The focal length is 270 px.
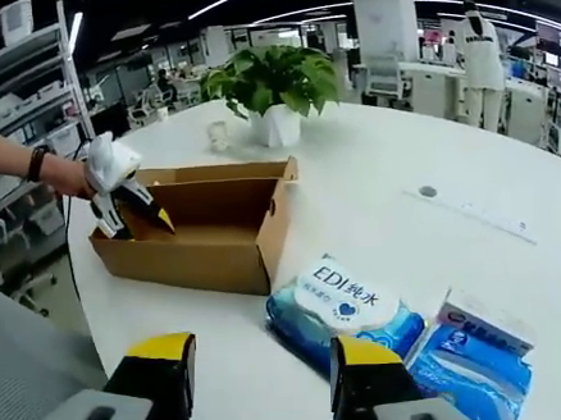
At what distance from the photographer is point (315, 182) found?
0.566m

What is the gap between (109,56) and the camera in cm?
398.3

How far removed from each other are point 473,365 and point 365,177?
1.474ft

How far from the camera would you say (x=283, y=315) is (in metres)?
0.260

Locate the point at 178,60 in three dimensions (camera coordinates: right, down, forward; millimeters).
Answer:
(-2123, -3212, 4855)

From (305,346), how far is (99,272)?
1.286ft

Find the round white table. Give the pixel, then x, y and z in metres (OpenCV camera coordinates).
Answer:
[479, 254], at (0.304, 0.065, 0.327)

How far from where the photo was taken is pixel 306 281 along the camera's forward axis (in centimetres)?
26.8

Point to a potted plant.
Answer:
[274, 88]

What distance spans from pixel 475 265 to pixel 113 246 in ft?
1.748

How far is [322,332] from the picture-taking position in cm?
22.5

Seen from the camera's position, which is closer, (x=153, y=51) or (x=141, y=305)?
(x=141, y=305)

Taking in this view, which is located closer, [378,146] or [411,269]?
[411,269]

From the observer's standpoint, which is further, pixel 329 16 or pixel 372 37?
pixel 329 16

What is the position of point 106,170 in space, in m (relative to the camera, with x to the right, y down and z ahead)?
(-0.238, -0.055, 0.316)

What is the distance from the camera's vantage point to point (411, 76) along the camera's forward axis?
2.595m

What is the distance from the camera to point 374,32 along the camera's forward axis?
13.652 ft

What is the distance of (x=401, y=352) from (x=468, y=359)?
64 mm

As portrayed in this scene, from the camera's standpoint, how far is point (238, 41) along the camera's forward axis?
4988mm
